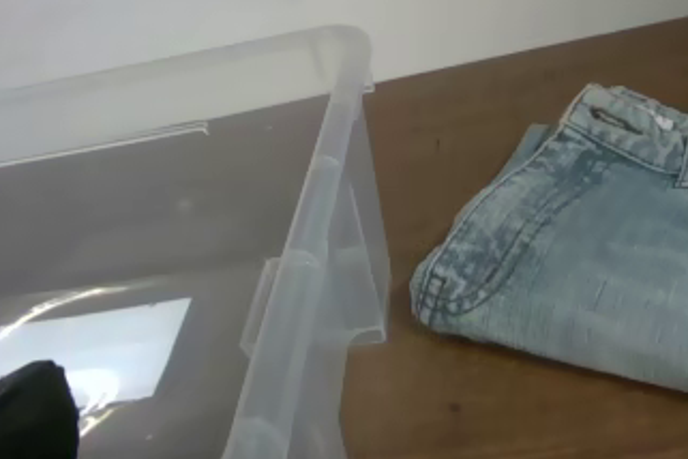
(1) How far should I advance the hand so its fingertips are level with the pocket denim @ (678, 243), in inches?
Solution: 7.5 inches.
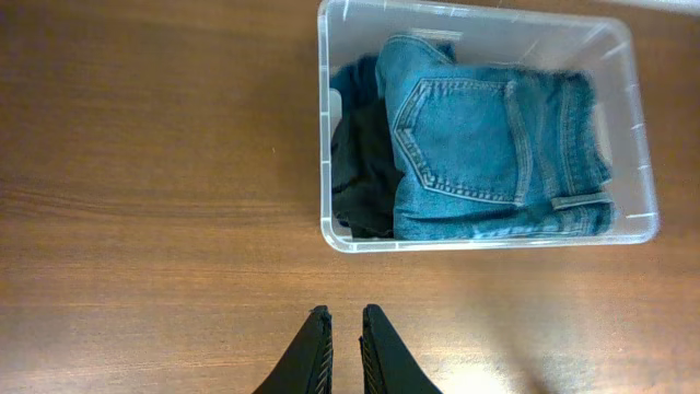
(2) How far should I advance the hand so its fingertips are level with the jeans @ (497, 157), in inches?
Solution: 11.5 inches.
